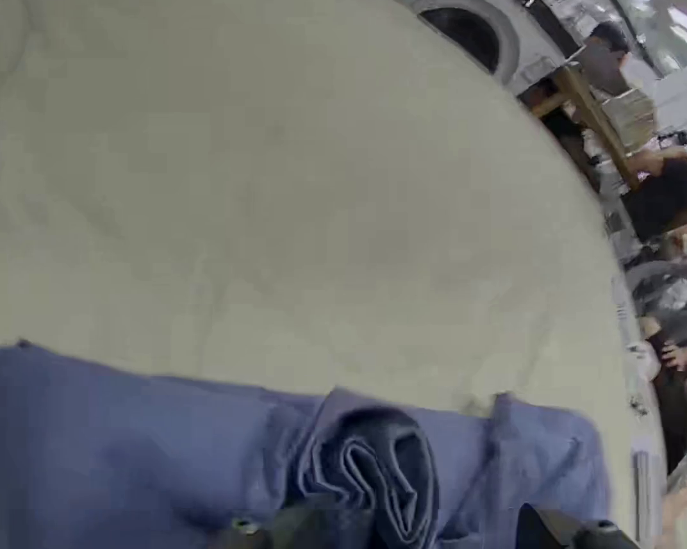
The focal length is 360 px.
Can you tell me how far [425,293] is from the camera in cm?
27.3

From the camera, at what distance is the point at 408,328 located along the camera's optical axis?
0.808ft

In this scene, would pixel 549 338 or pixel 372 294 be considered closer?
pixel 372 294

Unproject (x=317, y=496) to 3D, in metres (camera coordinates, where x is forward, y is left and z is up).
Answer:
(0.133, 0.014, -0.091)

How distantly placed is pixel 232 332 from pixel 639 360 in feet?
2.423

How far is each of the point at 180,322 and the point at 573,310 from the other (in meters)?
0.510

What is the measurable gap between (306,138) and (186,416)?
0.703 feet

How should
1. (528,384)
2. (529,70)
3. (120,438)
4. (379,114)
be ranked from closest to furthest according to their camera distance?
1. (120,438)
2. (528,384)
3. (379,114)
4. (529,70)

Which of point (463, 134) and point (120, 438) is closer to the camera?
point (120, 438)

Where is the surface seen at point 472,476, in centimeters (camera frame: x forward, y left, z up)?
(18.6, -7.5, -12.1)

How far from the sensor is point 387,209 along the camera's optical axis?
291mm

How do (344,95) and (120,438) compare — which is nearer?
(120,438)

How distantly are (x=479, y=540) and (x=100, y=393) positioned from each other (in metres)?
0.211

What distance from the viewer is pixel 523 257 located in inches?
16.37

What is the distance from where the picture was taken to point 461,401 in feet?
0.799

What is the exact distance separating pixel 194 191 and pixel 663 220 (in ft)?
5.668

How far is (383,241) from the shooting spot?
0.271m

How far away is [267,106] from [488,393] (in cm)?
28.5

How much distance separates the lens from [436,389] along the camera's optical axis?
0.235m

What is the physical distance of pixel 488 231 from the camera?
15.13 inches

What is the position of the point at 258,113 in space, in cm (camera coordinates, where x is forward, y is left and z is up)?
(25.6, 6.5, 11.9)

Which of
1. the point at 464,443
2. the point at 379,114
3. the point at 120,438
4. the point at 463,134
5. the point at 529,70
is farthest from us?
the point at 529,70

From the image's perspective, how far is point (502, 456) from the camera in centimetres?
19.4
